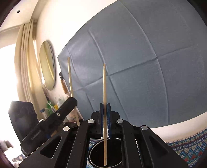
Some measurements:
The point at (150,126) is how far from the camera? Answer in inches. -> 11.6
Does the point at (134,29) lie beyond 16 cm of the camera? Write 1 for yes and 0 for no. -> 1
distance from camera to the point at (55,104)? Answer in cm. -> 83.9
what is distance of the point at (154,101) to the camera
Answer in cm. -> 25.8
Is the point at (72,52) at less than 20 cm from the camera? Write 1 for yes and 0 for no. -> 0
